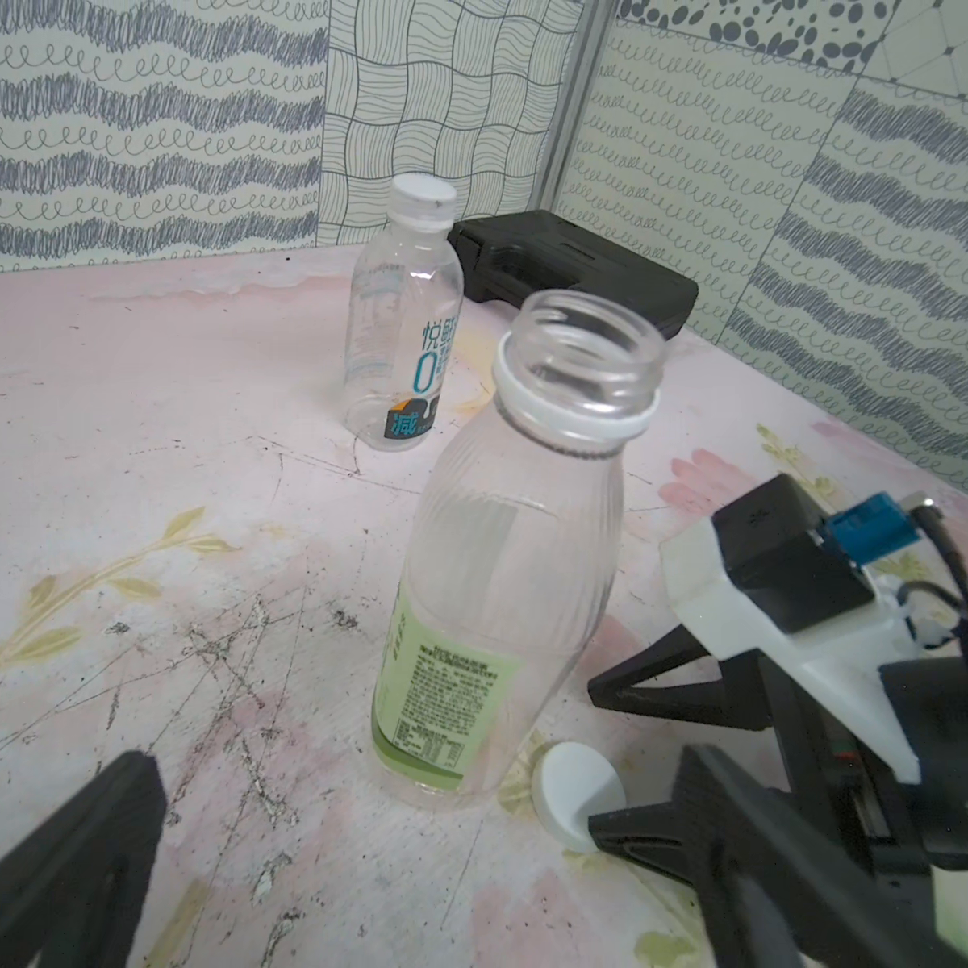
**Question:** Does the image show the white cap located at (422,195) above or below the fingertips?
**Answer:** Above

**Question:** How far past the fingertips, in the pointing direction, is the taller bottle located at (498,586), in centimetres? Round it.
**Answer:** Around 5 centimetres

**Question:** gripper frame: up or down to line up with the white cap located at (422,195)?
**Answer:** Up

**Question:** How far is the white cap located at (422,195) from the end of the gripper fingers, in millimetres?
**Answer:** Around 290 millimetres

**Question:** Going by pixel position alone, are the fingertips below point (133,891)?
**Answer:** No

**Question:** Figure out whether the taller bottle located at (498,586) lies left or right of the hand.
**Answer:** Right

